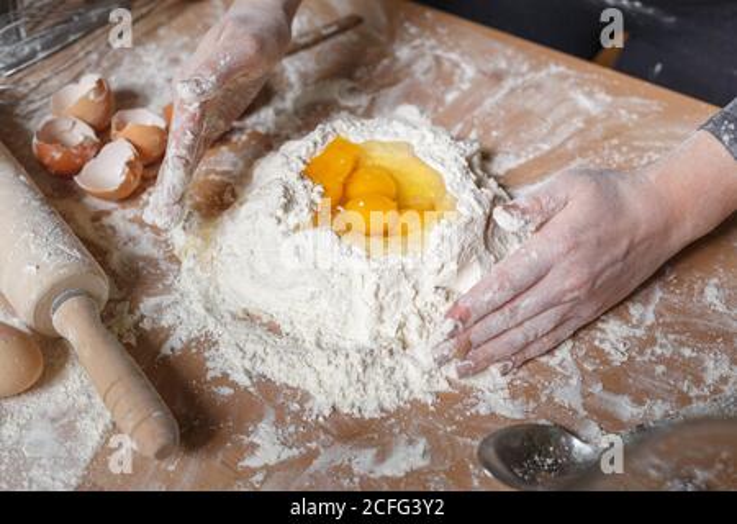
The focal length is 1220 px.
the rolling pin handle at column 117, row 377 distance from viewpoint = 68.1 centimeters.
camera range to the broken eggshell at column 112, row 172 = 84.3 centimeters.
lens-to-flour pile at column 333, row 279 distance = 75.3 centimeters.
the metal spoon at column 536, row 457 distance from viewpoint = 70.1 centimeters.
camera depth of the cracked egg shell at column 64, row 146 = 85.3 centimeters.
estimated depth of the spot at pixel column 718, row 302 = 80.3 centimeters.
